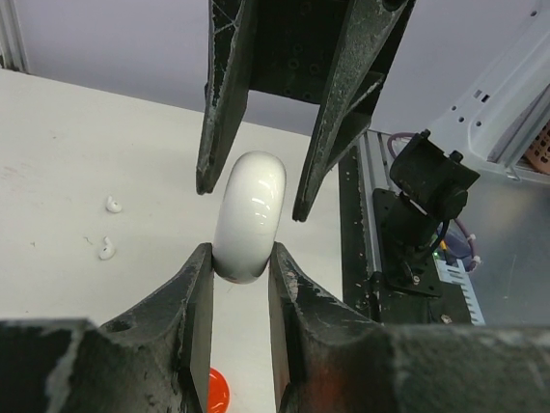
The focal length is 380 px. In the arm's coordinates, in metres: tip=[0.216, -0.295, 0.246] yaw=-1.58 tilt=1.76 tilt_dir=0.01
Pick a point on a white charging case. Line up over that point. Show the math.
White charging case: pixel (250, 217)
Going straight down, the gripper lands at: (241, 250)
Offset right in the image ≈ 0.000 m
Offset up in the image ≈ -0.016 m, after correcting for the viewing angle (in raw pixels, the point is above the landing spot)
Image right, in the arm's axes = (cos(yaw), sin(yaw)) = (cos(-1.58), sin(-1.58)) = (-0.009, -1.000)
Image up, in the arm's axes = (-sin(yaw), cos(yaw)) = (1.000, -0.009)
Move = offset right × image right + offset up × image up = 0.000 × (-0.009, -1.000) + (-0.016) × (1.000, -0.009) = (-0.016, 0.000) m
Target = tip + move = (0.216, -0.295) + (-0.016, 0.000) = (0.200, -0.295) m
Distance to move = √((-0.016)² + 0.000²) = 0.016 m
Already lined up (within 0.02 m)? 0.016 < 0.02, so yes
